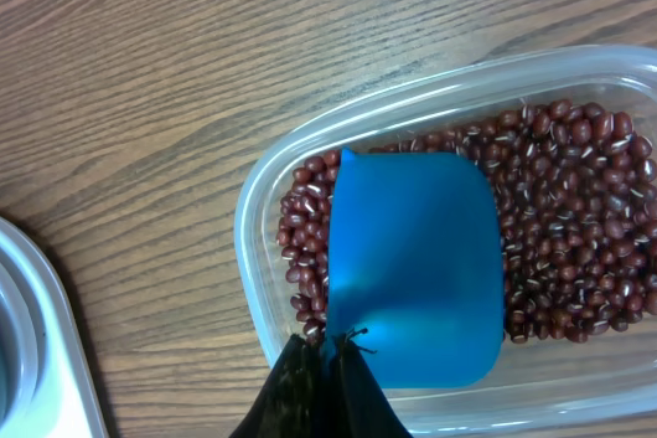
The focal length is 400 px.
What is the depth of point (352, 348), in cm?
8.5
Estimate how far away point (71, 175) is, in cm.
23.8
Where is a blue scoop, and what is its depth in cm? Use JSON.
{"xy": [415, 258], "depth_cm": 10.8}
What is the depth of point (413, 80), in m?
0.192
